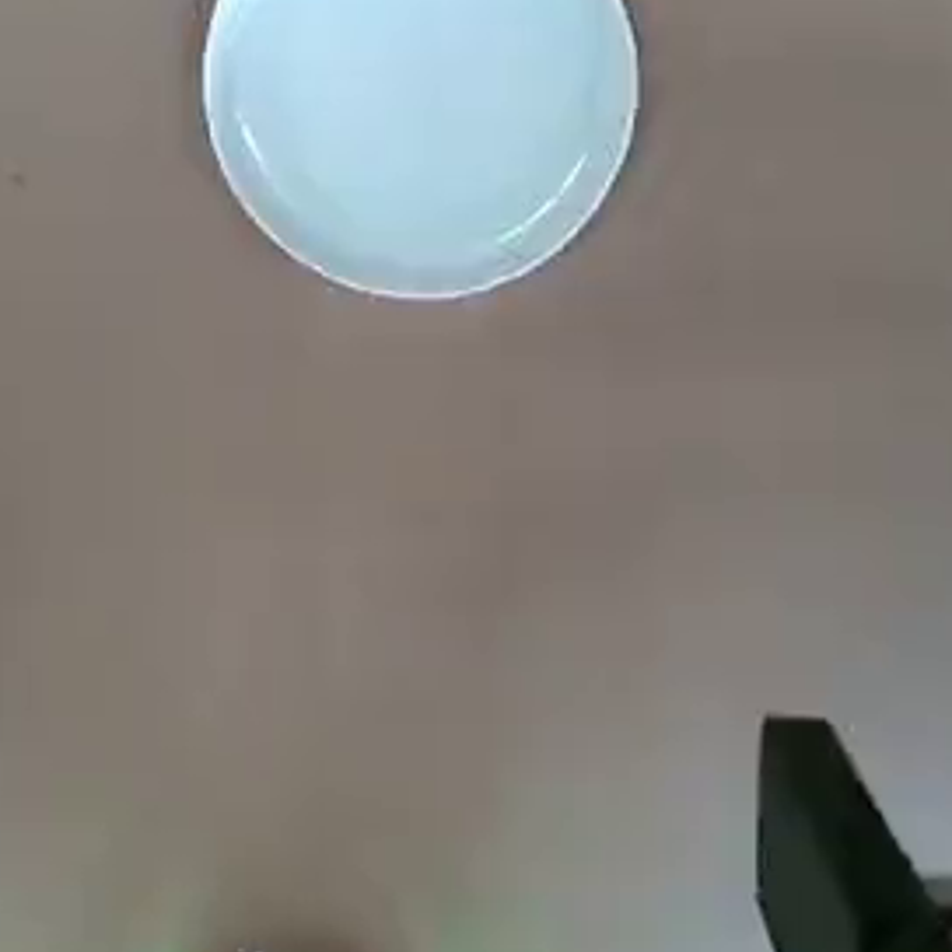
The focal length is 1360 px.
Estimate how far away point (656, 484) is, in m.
0.65
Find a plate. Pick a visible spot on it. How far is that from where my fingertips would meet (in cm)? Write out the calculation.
Where the fingertips would meet: pixel (368, 736), depth ≈ 15.6 cm
Plate: pixel (421, 47), depth ≈ 58.2 cm
Ahead = object depth − fingertip depth = 58.2 − 15.6 = 42.6 cm
Right of the fingertips ≈ 0.0 cm
Down from the fingertips ≈ -15.7 cm
Distance = √(ahead² + right² + down²) = √(42.6² + 0.0² + (-15.7)²) = 45.4 cm
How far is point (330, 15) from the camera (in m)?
0.58
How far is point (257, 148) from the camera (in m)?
0.59
